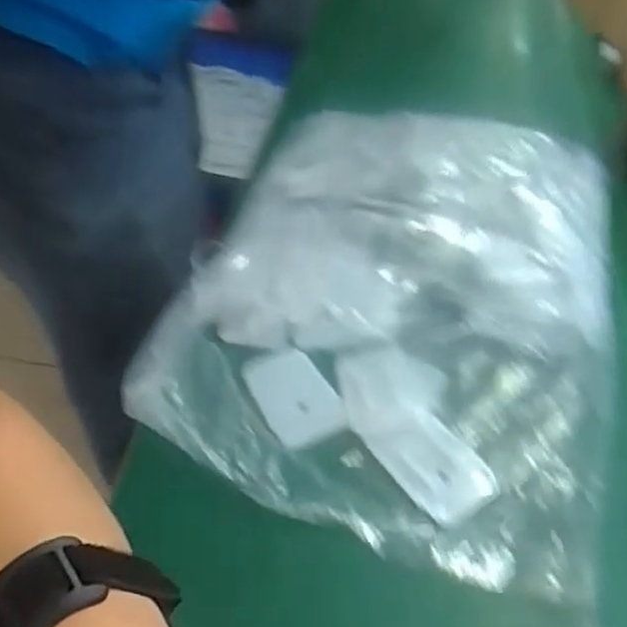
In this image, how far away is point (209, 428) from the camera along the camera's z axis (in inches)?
14.36

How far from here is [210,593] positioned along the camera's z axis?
0.351 metres

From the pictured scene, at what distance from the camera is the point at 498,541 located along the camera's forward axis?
336 millimetres

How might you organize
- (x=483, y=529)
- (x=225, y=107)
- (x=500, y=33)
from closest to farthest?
(x=483, y=529) → (x=500, y=33) → (x=225, y=107)

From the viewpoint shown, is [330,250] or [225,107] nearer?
[330,250]

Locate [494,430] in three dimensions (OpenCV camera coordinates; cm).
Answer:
(10.3, 6.7, 38.2)

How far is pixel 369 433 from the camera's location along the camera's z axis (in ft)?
1.234

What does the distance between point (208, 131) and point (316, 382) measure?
0.715 meters

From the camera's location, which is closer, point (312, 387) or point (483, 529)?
point (483, 529)

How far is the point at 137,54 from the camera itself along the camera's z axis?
48.8 centimetres

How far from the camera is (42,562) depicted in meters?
0.235

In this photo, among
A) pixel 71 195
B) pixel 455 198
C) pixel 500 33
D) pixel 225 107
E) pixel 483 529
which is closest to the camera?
pixel 483 529

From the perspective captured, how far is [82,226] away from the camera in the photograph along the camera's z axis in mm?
535

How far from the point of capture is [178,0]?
1.660ft

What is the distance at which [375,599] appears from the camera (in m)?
0.336

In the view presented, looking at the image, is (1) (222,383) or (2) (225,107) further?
(2) (225,107)

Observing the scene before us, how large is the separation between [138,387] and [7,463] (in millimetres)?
86

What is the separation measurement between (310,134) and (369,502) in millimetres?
311

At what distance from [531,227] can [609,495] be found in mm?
176

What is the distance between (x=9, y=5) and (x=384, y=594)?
41.8cm

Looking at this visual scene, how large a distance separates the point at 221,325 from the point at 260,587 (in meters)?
0.161

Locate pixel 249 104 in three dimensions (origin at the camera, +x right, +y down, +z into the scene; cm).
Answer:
(-10.5, -33.9, 109.3)

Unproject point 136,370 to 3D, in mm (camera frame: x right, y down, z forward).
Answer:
(-95, 31, 360)
